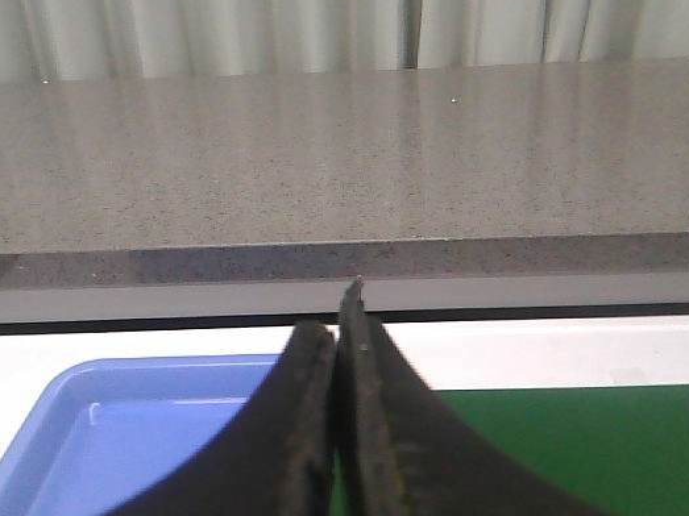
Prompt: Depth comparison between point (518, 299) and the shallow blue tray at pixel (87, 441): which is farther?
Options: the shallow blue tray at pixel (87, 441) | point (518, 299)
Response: point (518, 299)

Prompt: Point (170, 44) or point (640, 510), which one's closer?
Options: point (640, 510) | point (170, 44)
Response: point (640, 510)

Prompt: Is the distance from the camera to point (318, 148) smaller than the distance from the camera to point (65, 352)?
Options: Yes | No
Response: No

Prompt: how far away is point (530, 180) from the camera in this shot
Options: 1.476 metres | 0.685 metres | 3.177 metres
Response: 0.685 metres

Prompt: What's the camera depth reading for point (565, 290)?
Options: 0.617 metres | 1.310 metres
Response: 0.617 metres

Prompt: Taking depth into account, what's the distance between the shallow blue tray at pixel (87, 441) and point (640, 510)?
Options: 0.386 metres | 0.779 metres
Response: 0.386 metres

